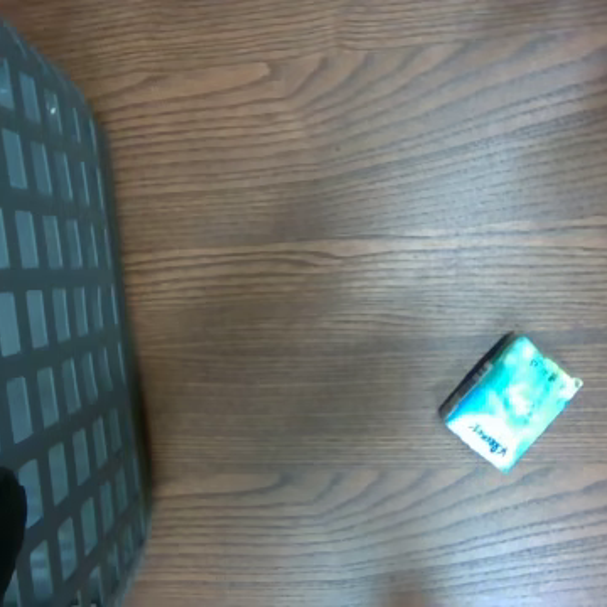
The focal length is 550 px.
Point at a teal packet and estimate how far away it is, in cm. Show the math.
Position in the image: (513, 393)
Edges: (468, 446), (545, 358)
Size in the image = √((545 - 468)² + (446 - 358)²) = 117 px
Physical size ≈ 7.1 cm
Distance = focal length × physical size / size in the image = 550 × 7.1 / 117 = 33.4 cm
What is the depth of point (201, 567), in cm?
39.8
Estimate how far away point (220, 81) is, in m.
0.37
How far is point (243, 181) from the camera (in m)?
0.37
